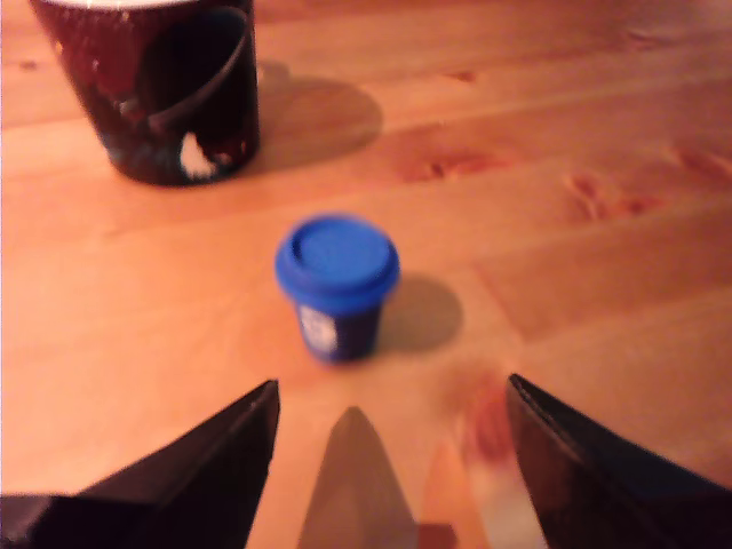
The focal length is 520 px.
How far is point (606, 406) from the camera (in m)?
0.165
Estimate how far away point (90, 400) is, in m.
0.159
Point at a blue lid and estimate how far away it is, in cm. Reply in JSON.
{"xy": [336, 265], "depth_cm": 14.3}
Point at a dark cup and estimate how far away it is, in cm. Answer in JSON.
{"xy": [161, 71], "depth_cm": 18.7}
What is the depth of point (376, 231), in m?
0.154
